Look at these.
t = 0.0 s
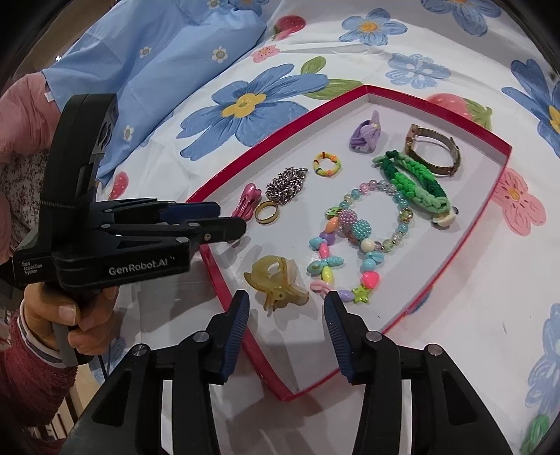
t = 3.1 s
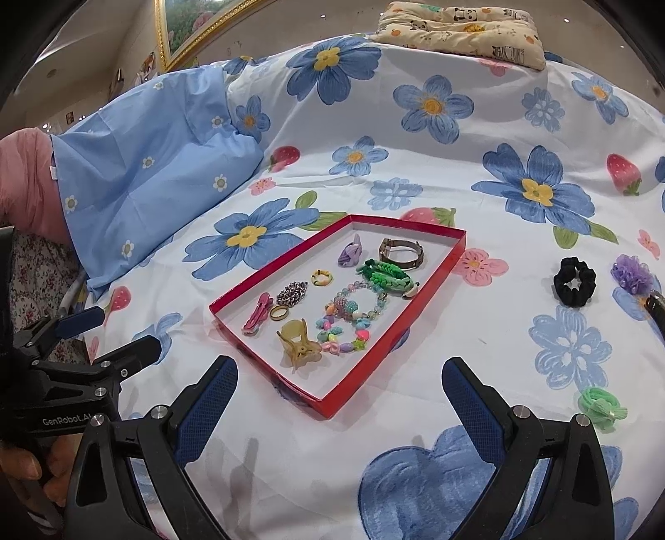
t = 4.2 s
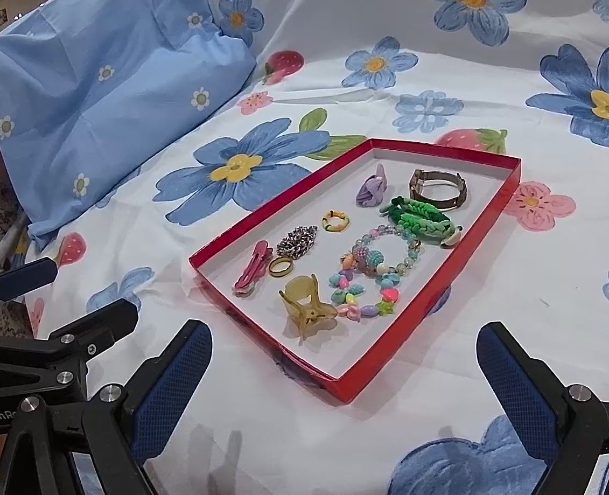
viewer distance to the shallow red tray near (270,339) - 20.9 cm
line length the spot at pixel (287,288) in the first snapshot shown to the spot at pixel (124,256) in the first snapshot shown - 9.5 cm
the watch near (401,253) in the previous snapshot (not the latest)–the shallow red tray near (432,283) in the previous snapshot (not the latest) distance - 10.6 cm
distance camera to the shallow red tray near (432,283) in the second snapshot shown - 25.3 cm
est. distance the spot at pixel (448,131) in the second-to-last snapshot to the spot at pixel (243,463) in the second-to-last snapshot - 64.4 cm
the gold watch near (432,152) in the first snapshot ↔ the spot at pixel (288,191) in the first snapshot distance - 15.5 cm
